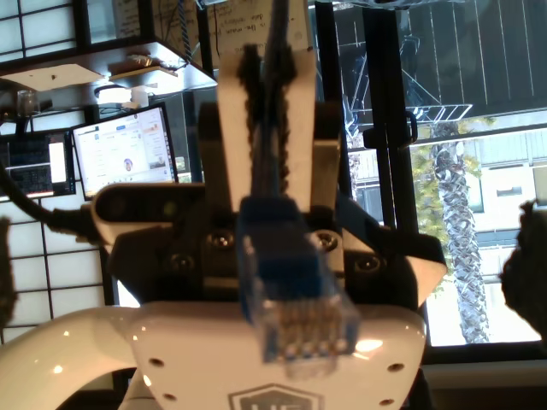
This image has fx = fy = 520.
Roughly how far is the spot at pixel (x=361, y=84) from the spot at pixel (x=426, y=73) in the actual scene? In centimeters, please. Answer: 36.2
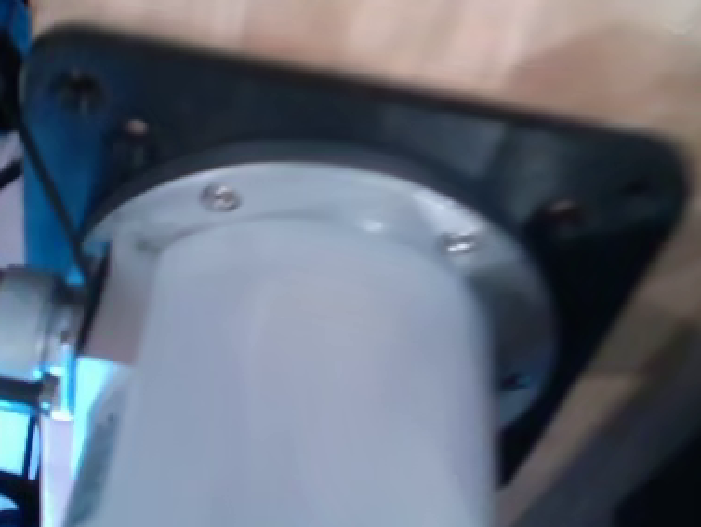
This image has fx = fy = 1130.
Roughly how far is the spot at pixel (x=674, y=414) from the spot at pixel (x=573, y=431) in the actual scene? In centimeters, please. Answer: 2.8
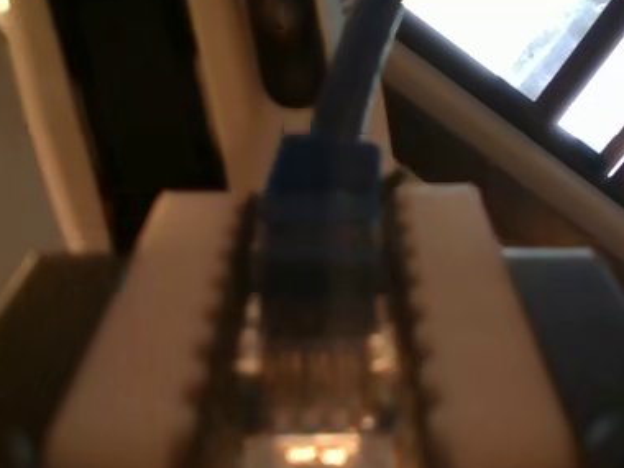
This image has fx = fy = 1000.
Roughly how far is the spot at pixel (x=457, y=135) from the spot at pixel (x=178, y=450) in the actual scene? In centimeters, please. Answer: 226.3
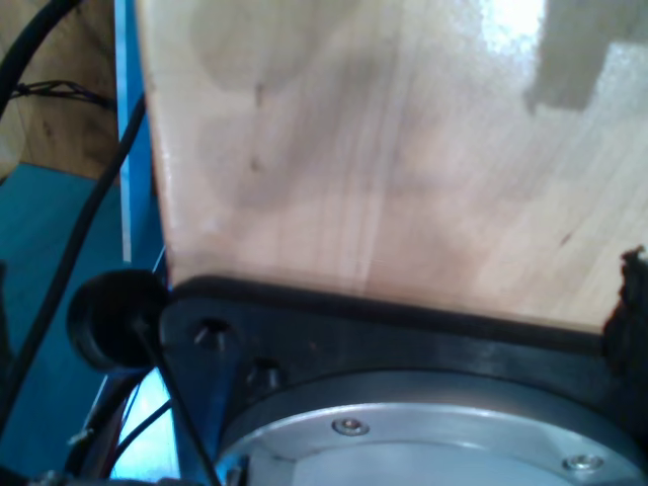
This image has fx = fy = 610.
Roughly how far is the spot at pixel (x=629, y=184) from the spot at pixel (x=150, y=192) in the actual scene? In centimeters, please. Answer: 115.3
